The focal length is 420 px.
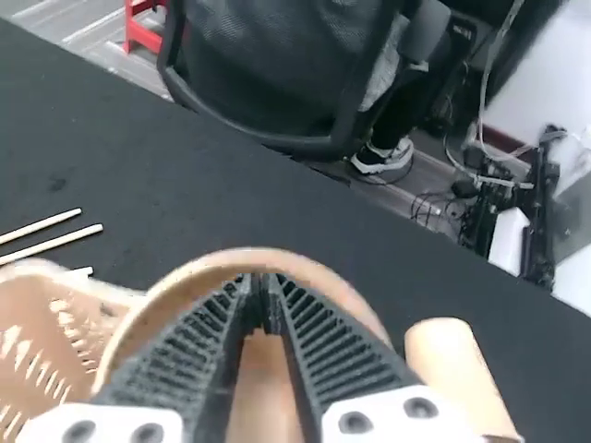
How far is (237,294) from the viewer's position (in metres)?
0.12

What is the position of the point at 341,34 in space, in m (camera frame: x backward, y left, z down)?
(-0.717, -0.087, -0.310)

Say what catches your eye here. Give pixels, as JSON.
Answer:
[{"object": "brown paper cup", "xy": [167, 289]}]

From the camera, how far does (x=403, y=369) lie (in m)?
0.09

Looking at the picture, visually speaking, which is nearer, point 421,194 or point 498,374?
point 498,374

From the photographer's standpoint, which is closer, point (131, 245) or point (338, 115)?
point (131, 245)

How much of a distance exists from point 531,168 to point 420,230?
1155 millimetres

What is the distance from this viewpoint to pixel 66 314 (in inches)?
8.43

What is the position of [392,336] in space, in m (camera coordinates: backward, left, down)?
(-0.374, -0.091, 0.107)

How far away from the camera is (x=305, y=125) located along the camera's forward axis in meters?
0.88

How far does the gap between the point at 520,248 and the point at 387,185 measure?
42.3 centimetres

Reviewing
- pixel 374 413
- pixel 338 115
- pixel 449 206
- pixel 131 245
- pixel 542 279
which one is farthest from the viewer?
pixel 449 206

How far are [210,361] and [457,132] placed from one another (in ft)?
5.41

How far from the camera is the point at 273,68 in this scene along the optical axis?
0.80 metres

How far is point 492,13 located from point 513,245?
68.1 centimetres

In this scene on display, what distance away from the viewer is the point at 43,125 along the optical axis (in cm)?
43.1

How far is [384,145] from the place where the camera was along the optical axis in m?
1.36

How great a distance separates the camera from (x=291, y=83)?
0.81 meters
